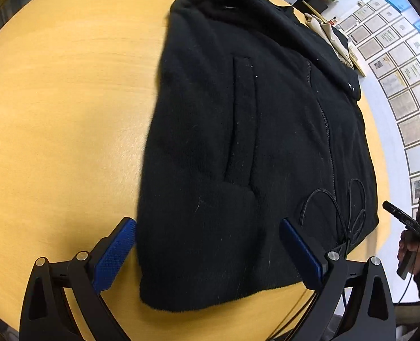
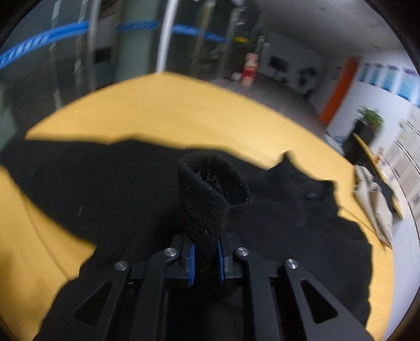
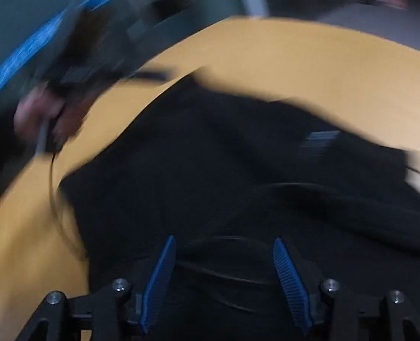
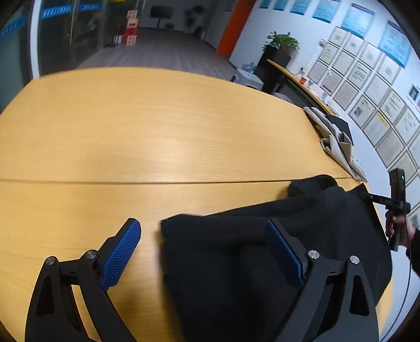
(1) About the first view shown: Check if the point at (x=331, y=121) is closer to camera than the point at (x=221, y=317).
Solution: No
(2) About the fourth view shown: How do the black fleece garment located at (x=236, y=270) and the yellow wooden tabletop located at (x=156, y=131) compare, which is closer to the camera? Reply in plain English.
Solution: The black fleece garment is closer to the camera.
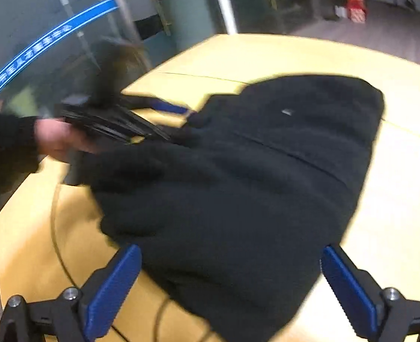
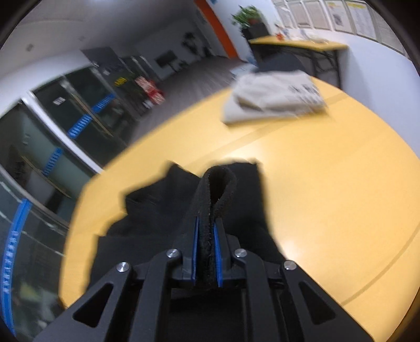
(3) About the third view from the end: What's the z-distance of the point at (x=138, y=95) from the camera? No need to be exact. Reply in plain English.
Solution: It's roughly 30 cm from the lens.
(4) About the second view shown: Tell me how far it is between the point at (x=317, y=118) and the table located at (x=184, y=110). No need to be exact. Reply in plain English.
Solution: roughly 546 cm
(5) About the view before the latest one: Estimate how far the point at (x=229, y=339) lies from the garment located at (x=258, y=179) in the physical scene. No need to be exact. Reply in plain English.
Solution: Estimated: 17 cm.
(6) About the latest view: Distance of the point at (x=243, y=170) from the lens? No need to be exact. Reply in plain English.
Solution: It's about 31 cm away.
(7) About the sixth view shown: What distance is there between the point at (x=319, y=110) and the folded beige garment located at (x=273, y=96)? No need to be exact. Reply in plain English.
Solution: Straight line: 14 cm.
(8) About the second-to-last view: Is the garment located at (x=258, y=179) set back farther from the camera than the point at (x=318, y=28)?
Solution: No
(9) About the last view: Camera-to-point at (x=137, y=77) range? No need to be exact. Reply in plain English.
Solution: Roughly 404 cm.
